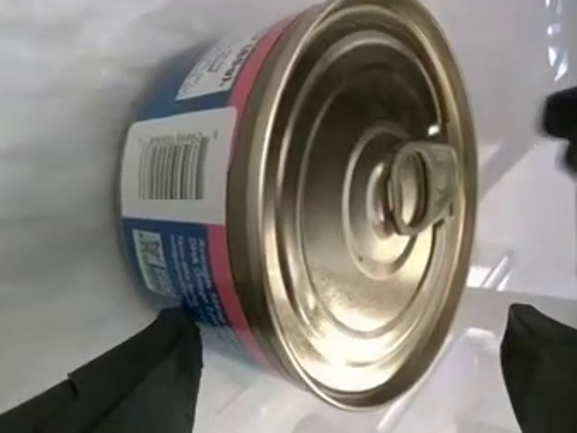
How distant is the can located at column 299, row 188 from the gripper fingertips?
Estimated at 34mm.
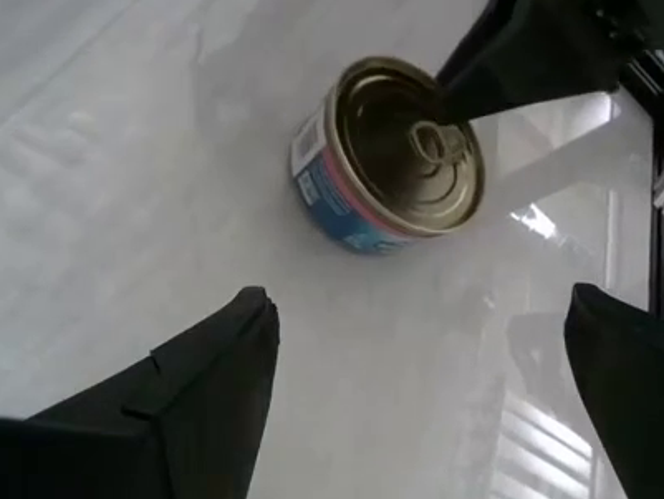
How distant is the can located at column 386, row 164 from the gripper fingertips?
Estimated at 118mm.
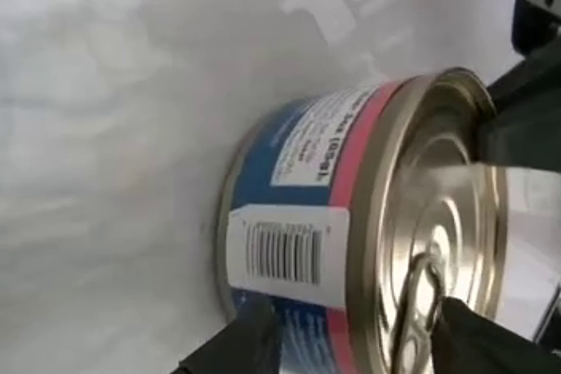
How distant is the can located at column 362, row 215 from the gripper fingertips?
Estimated at 26mm.
